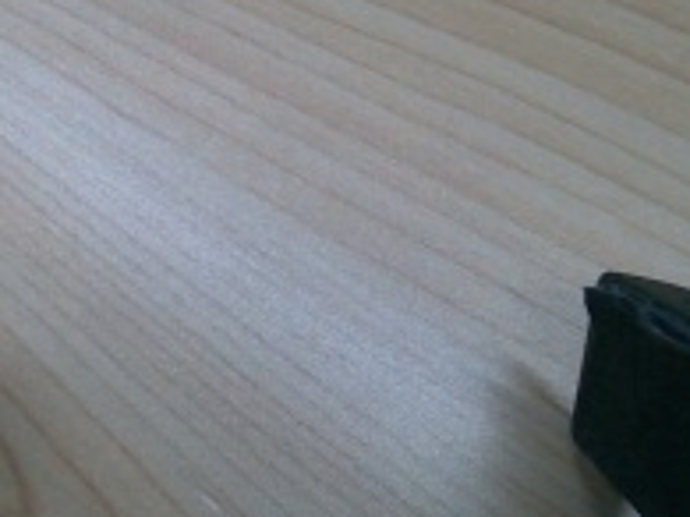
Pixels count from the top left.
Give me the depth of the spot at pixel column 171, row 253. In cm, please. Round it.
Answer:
11 cm.
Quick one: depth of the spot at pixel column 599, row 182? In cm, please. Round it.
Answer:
13 cm.
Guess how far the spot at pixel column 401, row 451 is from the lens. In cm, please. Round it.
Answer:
10 cm.
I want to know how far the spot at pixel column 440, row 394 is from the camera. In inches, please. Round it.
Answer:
4 in.
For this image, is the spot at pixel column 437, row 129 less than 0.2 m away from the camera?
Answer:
Yep.
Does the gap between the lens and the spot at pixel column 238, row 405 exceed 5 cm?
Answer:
Yep.
